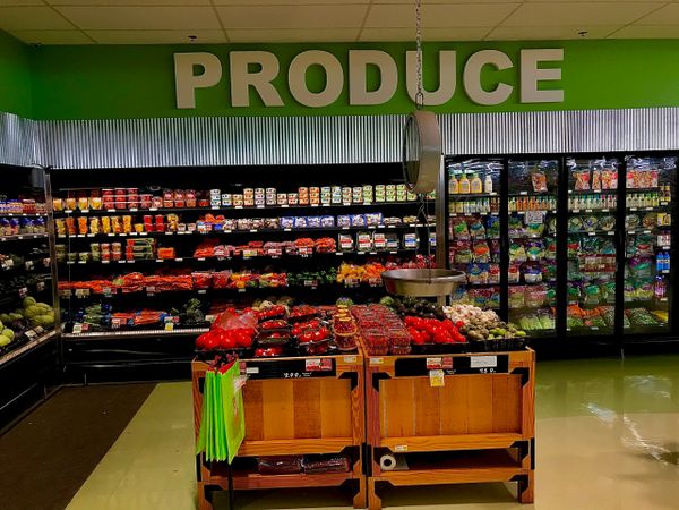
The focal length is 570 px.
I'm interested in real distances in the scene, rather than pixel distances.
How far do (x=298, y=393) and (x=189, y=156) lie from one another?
135 inches

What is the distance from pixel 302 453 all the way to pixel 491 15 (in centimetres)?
455

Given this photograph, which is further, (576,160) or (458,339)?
(576,160)

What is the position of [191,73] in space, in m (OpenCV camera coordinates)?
(-1.65, -2.03, 6.38)

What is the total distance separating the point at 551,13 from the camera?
5.68 meters

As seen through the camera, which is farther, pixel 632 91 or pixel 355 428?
pixel 632 91

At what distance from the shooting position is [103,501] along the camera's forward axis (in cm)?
371

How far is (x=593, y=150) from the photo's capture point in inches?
253

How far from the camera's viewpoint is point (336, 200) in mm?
6312

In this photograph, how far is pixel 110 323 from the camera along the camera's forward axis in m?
6.23

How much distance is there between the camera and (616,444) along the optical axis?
14.3 ft

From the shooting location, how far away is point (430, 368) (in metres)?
3.54

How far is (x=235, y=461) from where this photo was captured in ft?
12.2

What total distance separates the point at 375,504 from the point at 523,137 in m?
4.40

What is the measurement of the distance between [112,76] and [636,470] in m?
6.26

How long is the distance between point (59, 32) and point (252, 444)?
4766mm

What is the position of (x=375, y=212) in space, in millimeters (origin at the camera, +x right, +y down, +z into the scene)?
(418, -498, 6680)

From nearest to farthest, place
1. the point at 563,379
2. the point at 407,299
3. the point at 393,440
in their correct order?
1. the point at 393,440
2. the point at 407,299
3. the point at 563,379

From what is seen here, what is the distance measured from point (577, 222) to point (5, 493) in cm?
617

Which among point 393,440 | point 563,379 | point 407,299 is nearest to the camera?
point 393,440

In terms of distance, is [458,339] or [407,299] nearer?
[458,339]

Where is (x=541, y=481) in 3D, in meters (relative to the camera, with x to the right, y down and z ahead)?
(1.36, 1.52, 3.83)

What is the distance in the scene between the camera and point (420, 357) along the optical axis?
3.54m
